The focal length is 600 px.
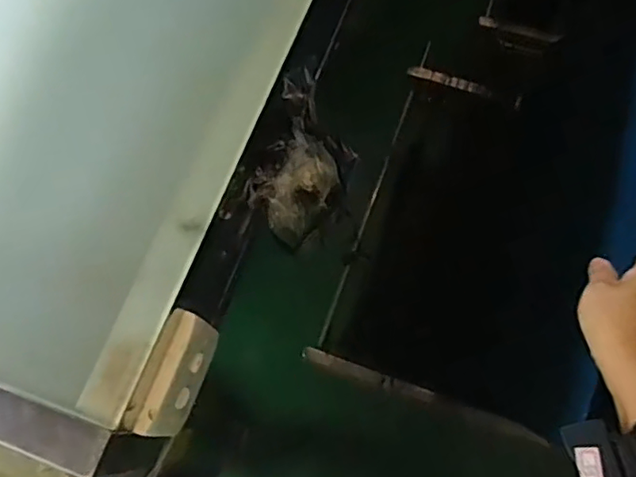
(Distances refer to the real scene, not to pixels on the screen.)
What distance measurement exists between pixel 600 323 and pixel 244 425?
0.671m

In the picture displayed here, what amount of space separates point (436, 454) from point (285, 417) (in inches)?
10.70

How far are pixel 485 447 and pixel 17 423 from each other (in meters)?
0.851

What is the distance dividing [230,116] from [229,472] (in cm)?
71.0

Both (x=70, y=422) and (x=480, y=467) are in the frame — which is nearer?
(x=70, y=422)

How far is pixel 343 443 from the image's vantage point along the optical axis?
104.1 cm

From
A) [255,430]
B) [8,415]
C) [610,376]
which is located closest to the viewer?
[8,415]

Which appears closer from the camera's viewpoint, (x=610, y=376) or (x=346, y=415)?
(x=610, y=376)

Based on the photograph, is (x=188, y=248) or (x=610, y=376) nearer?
(x=188, y=248)

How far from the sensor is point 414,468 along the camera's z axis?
104.2 cm

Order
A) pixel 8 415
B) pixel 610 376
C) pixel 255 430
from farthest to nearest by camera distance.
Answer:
pixel 255 430
pixel 610 376
pixel 8 415

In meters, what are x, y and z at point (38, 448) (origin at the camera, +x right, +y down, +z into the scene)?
(-0.167, 0.126, 0.357)

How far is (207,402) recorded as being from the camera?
964 millimetres

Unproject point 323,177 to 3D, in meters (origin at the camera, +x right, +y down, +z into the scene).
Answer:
(0.004, -0.047, 0.465)

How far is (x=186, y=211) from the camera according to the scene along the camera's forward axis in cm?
40.4

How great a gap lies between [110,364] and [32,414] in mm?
53

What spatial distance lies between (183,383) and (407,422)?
0.702 metres

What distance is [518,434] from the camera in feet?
3.304

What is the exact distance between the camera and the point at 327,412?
1041 millimetres

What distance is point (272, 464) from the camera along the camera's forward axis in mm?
1002

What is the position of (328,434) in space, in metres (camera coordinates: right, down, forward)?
(0.019, 0.341, 1.039)

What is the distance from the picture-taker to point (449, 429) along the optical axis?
1042mm

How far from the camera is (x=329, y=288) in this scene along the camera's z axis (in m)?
1.055
